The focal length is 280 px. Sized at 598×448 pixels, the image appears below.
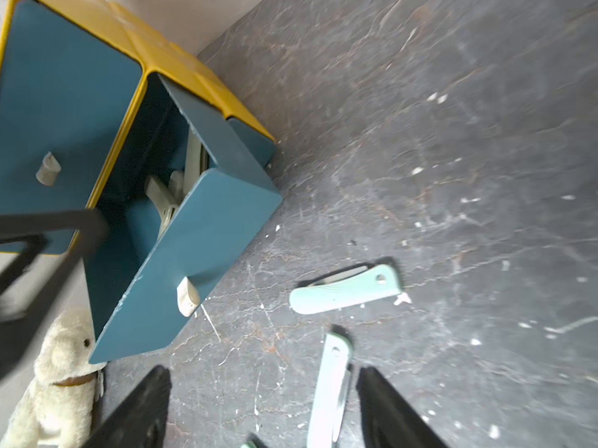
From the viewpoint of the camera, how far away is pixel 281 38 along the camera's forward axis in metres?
0.334

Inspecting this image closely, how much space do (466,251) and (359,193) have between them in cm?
8.7

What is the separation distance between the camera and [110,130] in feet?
0.649

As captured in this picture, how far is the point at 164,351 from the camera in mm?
381

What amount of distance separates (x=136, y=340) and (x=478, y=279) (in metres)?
0.248

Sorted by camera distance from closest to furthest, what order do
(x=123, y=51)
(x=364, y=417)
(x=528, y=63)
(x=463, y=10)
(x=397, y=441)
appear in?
(x=397, y=441) < (x=364, y=417) < (x=123, y=51) < (x=528, y=63) < (x=463, y=10)

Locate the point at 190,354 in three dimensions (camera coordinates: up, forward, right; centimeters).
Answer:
(-15.6, 34.8, -14.1)

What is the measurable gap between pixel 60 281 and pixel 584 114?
1.003 feet

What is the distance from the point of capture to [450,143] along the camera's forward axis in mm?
214

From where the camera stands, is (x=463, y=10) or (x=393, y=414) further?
(x=463, y=10)

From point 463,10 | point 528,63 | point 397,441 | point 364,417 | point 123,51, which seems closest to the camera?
point 397,441

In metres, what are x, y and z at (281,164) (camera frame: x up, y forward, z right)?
(0.060, 0.305, -0.022)

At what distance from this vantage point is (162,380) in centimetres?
8.6

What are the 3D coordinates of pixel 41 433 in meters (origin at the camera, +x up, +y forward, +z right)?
(-0.316, 0.412, -0.416)

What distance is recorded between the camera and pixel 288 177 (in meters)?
0.297

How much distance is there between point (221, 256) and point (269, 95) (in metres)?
0.215

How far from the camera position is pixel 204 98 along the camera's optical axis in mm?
230

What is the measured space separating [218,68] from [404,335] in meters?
0.402

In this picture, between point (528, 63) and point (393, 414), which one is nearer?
point (393, 414)

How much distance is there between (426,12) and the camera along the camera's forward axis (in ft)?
0.782

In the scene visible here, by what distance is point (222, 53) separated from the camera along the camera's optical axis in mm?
406

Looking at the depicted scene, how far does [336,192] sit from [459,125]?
4.00 inches

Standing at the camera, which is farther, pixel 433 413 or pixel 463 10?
pixel 463 10
